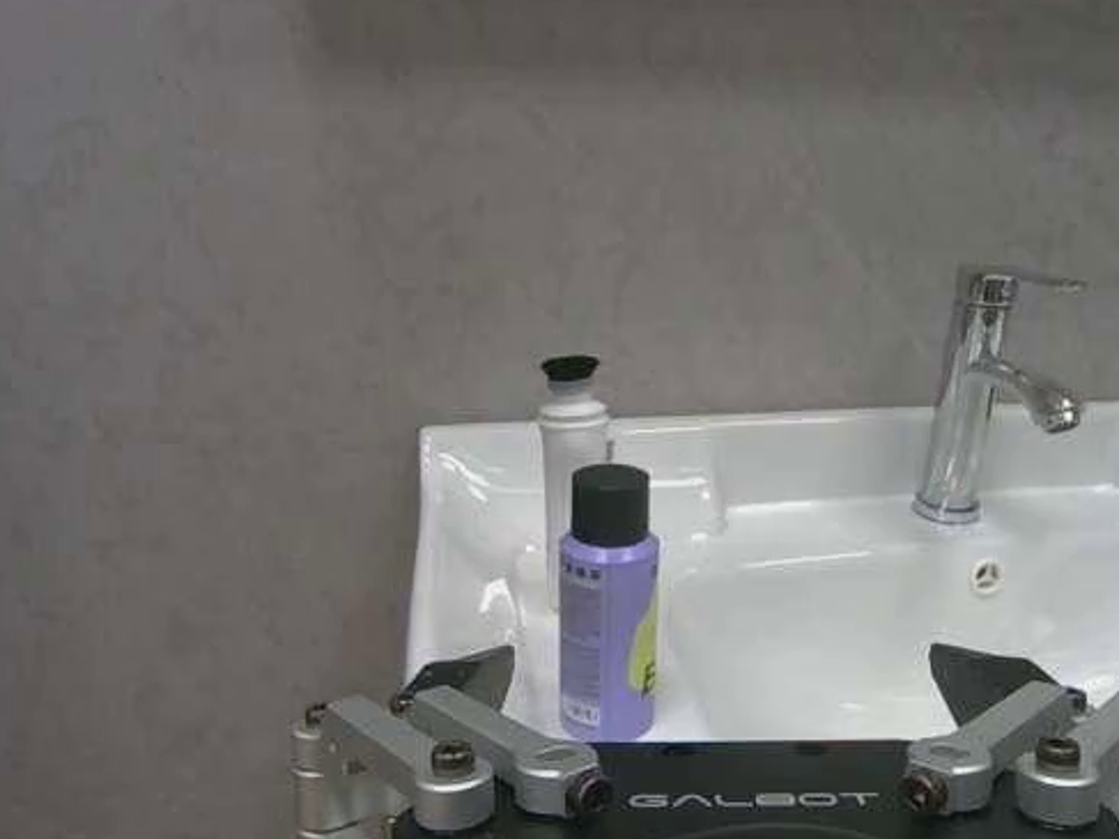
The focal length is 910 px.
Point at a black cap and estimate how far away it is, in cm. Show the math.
Pixel: (610, 490)
Edge pixels: (611, 465), (611, 545)
Span in pixels = 545 - 465 = 80 px
Physical span ~ 3.5 cm
Distance = focal length * physical span / span in pixels = 910 * 3.5 / 80 = 39.8 cm
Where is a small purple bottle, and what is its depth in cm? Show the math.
Pixel: (610, 548)
Edge pixels: (561, 601), (655, 604)
Span in pixels = sqrt((655 - 561)**2 + (604 - 601)**2) = 94 px
Physical span ~ 4.1 cm
Distance = focal length * physical span / span in pixels = 910 * 4.1 / 94 = 39.7 cm
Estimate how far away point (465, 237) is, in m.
0.63
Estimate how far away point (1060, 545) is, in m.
0.68
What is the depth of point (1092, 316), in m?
0.77
